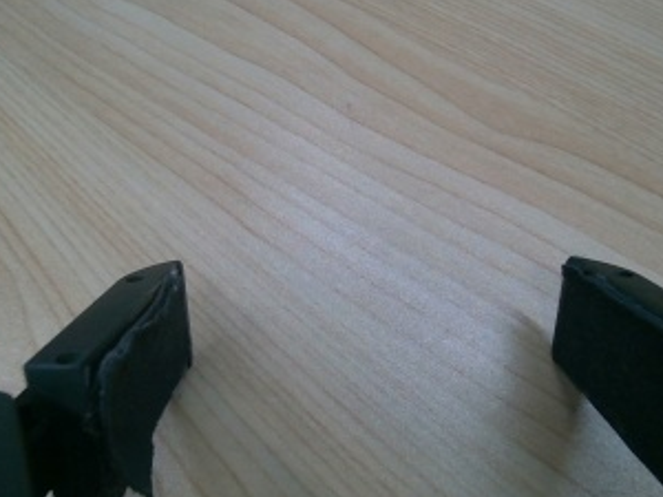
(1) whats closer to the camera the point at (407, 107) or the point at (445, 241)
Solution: the point at (445, 241)
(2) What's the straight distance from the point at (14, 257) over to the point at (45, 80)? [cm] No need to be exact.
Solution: 6 cm
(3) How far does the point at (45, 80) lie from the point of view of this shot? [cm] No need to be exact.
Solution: 14 cm
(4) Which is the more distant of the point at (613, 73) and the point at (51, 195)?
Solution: the point at (613, 73)
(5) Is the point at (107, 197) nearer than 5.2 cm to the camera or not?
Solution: no
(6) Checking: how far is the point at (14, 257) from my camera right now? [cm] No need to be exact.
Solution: 11 cm
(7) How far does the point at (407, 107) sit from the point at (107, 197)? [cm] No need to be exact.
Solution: 8 cm
